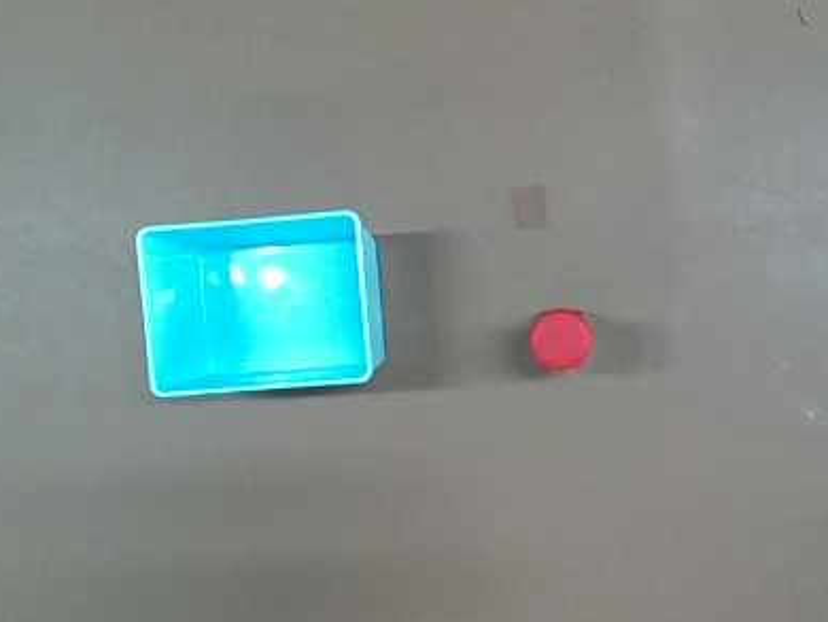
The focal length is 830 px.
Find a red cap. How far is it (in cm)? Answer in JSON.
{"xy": [559, 336], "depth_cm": 50.8}
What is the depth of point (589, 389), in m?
0.584
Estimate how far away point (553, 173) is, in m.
0.577
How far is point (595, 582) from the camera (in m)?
0.590
